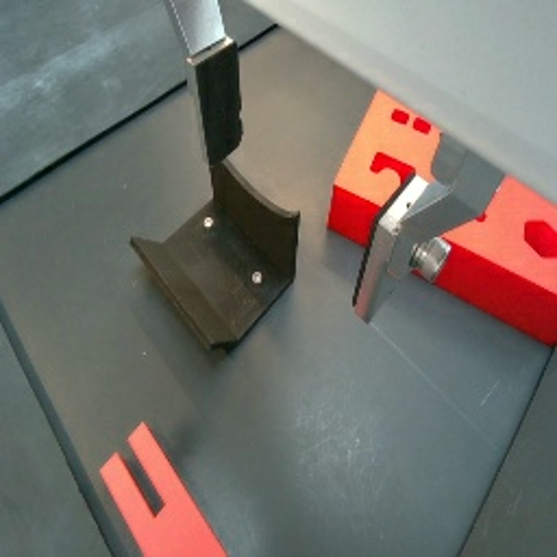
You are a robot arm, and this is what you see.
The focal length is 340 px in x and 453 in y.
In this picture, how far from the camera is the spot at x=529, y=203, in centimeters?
32.3 centimeters

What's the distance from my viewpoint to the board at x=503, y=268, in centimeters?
29.1 centimeters

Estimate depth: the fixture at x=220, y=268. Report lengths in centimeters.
34.1 centimeters

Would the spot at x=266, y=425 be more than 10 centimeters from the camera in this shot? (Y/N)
Y

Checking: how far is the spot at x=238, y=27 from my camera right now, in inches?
20.6 inches

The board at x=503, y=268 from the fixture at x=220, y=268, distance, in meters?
0.257 meters

